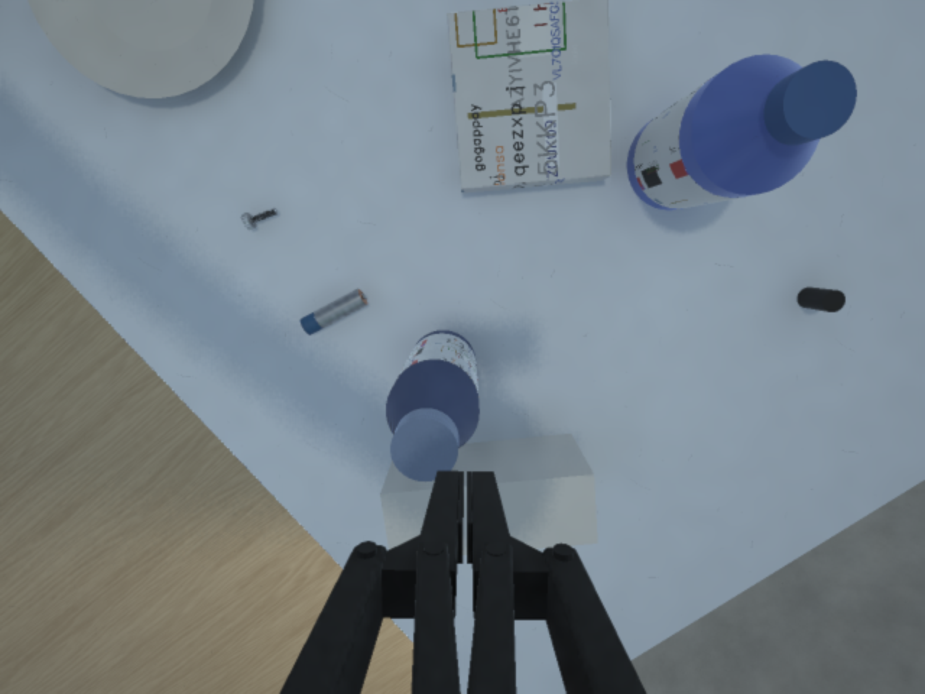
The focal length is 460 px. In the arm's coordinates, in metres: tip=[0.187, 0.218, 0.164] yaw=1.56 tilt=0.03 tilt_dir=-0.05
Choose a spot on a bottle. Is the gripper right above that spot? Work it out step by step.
Bottle: at (431, 401)
Going straight down, the gripper lands at: (466, 400)
Error right in the picture ~ -0.017 m
Error up in the picture ~ 0.005 m
Picture right, in the arm's axes = (cos(yaw), sin(yaw)) = (cos(1.56), sin(1.56)) = (0.011, 1.000)
Picture up, in the arm's axes = (-sin(yaw), cos(yaw)) = (-1.000, 0.011)
Move = error right * picture right + error up * picture up = -0.017 * (0.011, 1.000) + 0.005 * (-1.000, 0.011) = (-0.005, -0.017) m
Target = tip + move = (0.187, 0.218) + (-0.005, -0.017) = (0.182, 0.201) m
Distance to move = sqrt((-0.005)**2 + (-0.017)**2) = 0.018 m
Lined up (within 0.02 m)? 0.018 < 0.02, so yes
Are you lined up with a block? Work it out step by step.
Block: at (528, 489)
Going straight down, the gripper lands at: (466, 400)
Error right in the picture ~ 0.042 m
Error up in the picture ~ -0.080 m
Picture right, in the arm's axes = (cos(yaw), sin(yaw)) = (cos(1.56), sin(1.56)) = (0.011, 1.000)
Picture up, in the arm's axes = (-sin(yaw), cos(yaw)) = (-1.000, 0.011)
Move = error right * picture right + error up * picture up = 0.042 * (0.011, 1.000) + (-0.080) * (-1.000, 0.011) = (0.080, 0.041) m
Target = tip + move = (0.187, 0.218) + (0.080, 0.041) = (0.267, 0.259) m
Distance to move = sqrt(0.080**2 + 0.041**2) = 0.090 m
Lined up (within 0.02 m)? 0.090 >= 0.02, so no
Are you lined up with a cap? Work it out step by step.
Cap: at (821, 300)
Going straight down, the gripper lands at: (466, 400)
Error right in the picture ~ 0.248 m
Error up in the picture ~ 0.043 m
Picture right, in the arm's axes = (cos(yaw), sin(yaw)) = (cos(1.56), sin(1.56)) = (0.011, 1.000)
Picture up, in the arm's axes = (-sin(yaw), cos(yaw)) = (-1.000, 0.011)
Move = error right * picture right + error up * picture up = 0.248 * (0.011, 1.000) + 0.043 * (-1.000, 0.011) = (-0.040, 0.248) m
Target = tip + move = (0.187, 0.218) + (-0.040, 0.248) = (0.147, 0.466) m
Distance to move = sqrt((-0.040)**2 + 0.248**2) = 0.251 m
Lined up (within 0.02 m)? 0.251 >= 0.02, so no
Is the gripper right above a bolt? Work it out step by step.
Bolt: at (253, 219)
Going straight down, the gripper lands at: (466, 400)
Error right in the picture ~ -0.154 m
Error up in the picture ~ 0.096 m
Picture right, in the arm's axes = (cos(yaw), sin(yaw)) = (cos(1.56), sin(1.56)) = (0.011, 1.000)
Picture up, in the arm's axes = (-sin(yaw), cos(yaw)) = (-1.000, 0.011)
Move = error right * picture right + error up * picture up = -0.154 * (0.011, 1.000) + 0.096 * (-1.000, 0.011) = (-0.098, -0.153) m
Target = tip + move = (0.187, 0.218) + (-0.098, -0.153) = (0.089, 0.065) m
Distance to move = sqrt((-0.098)**2 + (-0.153)**2) = 0.182 m
Lined up (within 0.02 m)? 0.182 >= 0.02, so no
